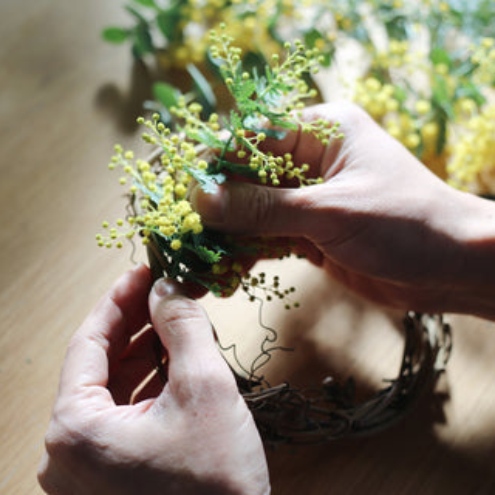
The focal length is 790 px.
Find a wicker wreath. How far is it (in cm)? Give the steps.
Location: (336, 398)
Opposite edges: (160, 373), (444, 367)
Apparent size = sqrt((444 - 160)^2 + (373 - 367)^2) = 284 px
Actual size ≈ 17.5 cm
Distance from the camera = focal length * actual size / apparent size = 790 * 17.5 / 284 = 48.7 cm
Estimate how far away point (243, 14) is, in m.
0.581
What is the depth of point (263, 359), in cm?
51.8
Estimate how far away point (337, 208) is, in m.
0.455
